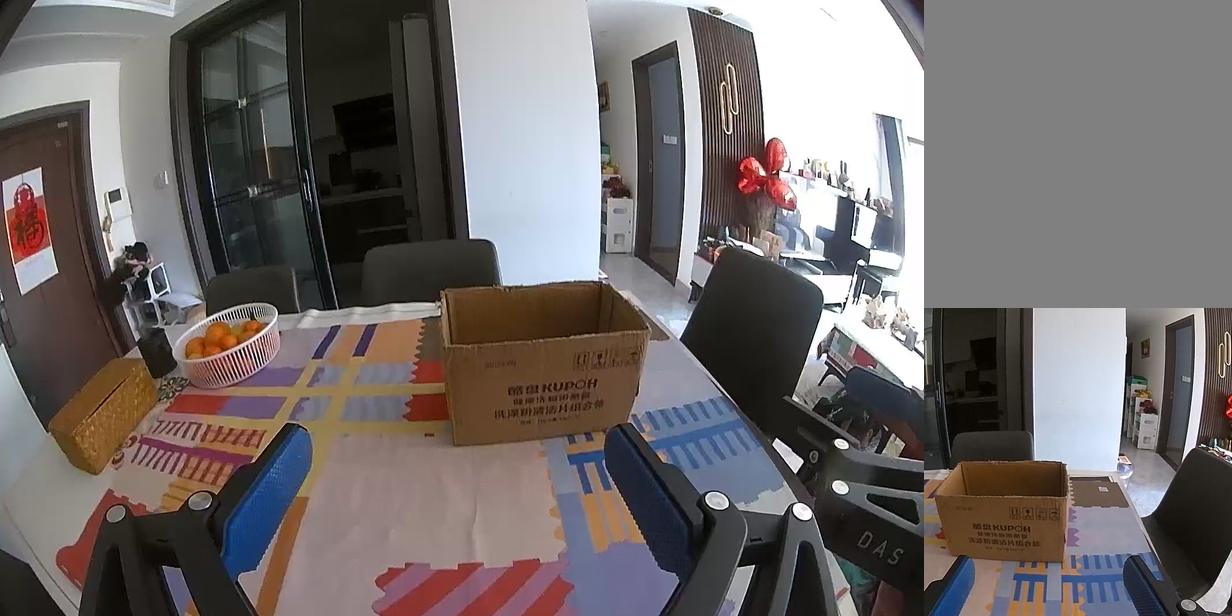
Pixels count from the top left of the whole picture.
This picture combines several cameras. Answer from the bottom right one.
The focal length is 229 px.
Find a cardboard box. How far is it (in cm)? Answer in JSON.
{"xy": [1005, 521], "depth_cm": 37.6}
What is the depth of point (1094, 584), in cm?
37.9
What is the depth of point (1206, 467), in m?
0.675
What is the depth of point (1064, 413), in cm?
144.5
